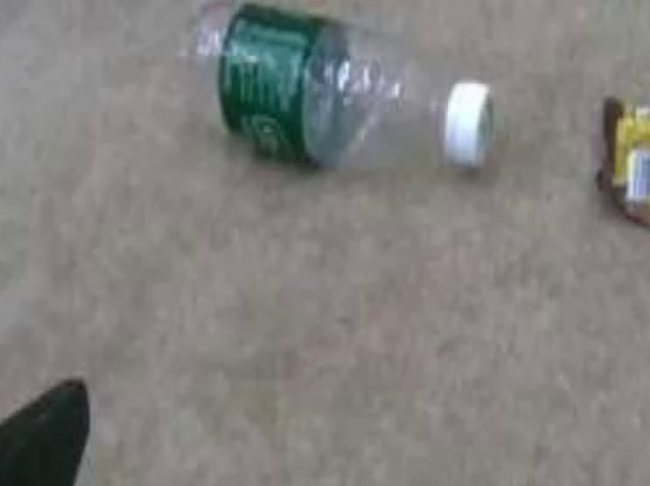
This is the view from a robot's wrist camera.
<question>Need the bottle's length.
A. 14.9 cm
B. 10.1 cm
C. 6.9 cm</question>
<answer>A. 14.9 cm</answer>
